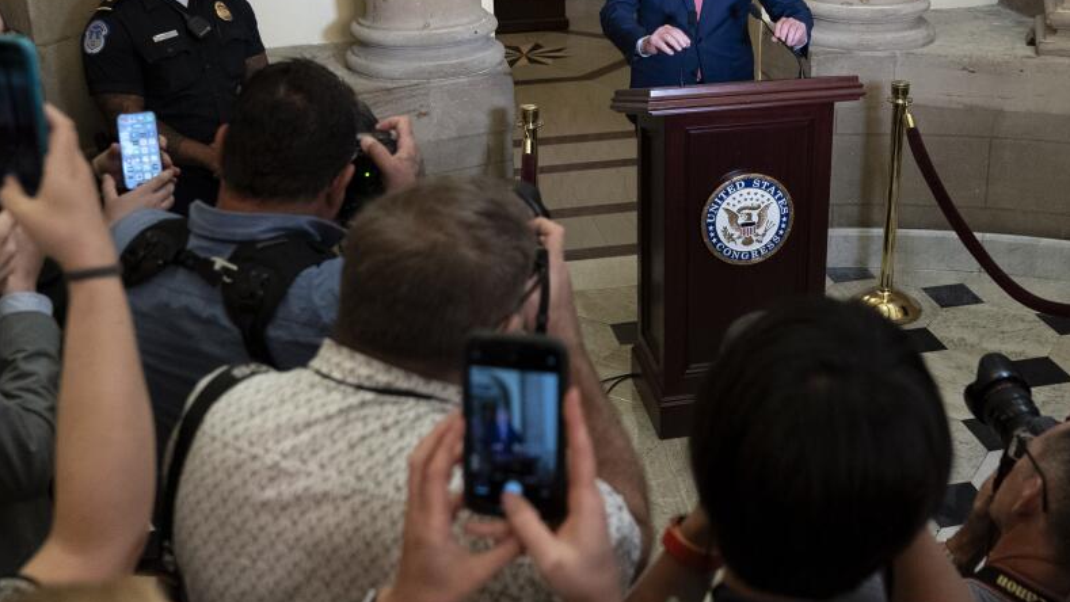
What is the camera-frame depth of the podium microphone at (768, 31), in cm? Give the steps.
Opposite edges: (758, 2), (758, 80)
Actual size parallel to the image plane ≈ 31.3 cm
Size in the image = 80 - 2 = 78 px
Focal length ≈ 1230 px
Depth = focal length × actual size / size in the image = 1230 × 31.3 / 78 = 493.6 cm
